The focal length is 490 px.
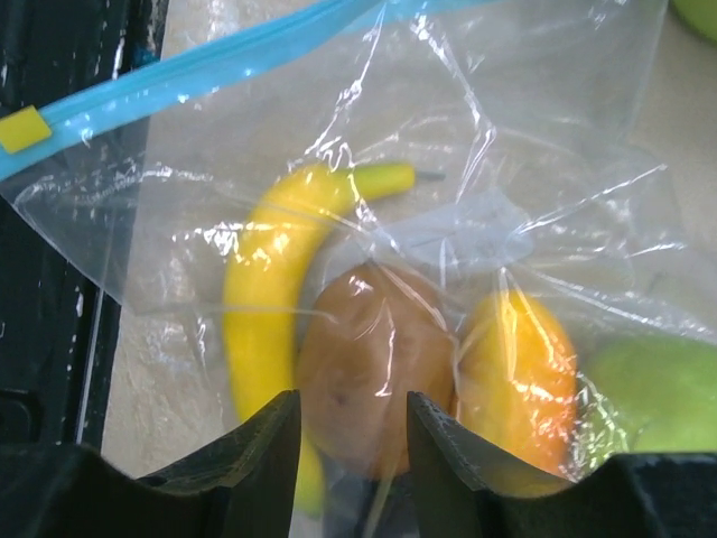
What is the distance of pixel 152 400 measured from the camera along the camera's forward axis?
0.231m

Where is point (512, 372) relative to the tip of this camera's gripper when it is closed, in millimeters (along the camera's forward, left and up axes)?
(41, -61, -2)

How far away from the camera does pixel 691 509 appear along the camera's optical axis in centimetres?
3.0

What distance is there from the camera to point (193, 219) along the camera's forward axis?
229mm

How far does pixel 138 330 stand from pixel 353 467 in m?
0.120

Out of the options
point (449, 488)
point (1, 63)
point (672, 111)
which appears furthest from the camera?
point (672, 111)

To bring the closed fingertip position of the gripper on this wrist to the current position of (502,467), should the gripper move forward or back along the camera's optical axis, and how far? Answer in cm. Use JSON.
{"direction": "back", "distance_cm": 6.6}

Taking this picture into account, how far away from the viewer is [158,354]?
231 millimetres

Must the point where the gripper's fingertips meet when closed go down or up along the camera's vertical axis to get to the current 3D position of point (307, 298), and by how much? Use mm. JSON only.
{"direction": "up", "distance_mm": 24}

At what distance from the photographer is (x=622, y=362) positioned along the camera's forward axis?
19.0 cm

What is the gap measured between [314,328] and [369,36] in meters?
0.138

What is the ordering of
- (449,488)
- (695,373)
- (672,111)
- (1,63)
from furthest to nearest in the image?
(672,111), (1,63), (695,373), (449,488)

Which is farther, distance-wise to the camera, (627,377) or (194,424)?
(194,424)

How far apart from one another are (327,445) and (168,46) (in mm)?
192

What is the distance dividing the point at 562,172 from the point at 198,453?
0.698ft

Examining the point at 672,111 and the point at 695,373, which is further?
the point at 672,111

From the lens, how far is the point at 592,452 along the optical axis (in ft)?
0.579

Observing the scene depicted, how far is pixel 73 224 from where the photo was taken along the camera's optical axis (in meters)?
0.222

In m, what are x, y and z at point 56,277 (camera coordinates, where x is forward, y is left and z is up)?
(0.223, 0.139, -0.004)

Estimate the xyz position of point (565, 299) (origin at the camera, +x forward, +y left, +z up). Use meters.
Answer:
(0.239, -0.102, -0.015)

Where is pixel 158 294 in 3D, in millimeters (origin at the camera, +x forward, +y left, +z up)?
(229, 95, -12)

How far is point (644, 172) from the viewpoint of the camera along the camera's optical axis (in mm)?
238

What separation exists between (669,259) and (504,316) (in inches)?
4.37

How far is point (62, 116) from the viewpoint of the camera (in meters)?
0.158

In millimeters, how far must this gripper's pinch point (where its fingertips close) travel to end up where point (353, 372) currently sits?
42

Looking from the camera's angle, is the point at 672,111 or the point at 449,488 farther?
the point at 672,111

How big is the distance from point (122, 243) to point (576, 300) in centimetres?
22.0
